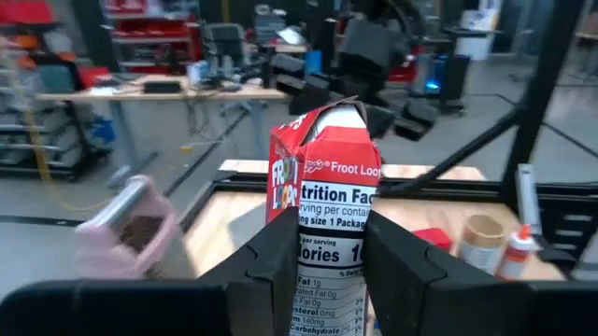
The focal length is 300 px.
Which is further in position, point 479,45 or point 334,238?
point 479,45

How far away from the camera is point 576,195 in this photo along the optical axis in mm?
701

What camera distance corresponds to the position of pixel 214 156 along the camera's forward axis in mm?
3019

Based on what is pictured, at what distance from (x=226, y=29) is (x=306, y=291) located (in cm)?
393.6

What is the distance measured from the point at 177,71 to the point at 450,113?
127.24 inches

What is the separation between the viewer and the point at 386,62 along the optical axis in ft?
0.90

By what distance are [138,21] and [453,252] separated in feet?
15.57

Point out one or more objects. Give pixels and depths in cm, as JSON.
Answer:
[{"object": "red cereal box", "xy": [329, 202], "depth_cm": 9.5}]

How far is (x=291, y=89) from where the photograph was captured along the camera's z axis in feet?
1.14

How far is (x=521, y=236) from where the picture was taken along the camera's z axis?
1.541ft

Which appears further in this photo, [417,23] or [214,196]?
[214,196]

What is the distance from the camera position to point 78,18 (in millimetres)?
4223

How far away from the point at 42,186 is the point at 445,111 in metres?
4.36

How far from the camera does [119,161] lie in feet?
9.58

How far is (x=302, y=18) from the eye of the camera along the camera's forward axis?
14.071 feet

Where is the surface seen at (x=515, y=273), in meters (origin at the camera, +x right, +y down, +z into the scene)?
(0.350, 0.168, 0.489)

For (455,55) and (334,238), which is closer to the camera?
(334,238)

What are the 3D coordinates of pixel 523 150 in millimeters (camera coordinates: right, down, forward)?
(486, -44, 654)
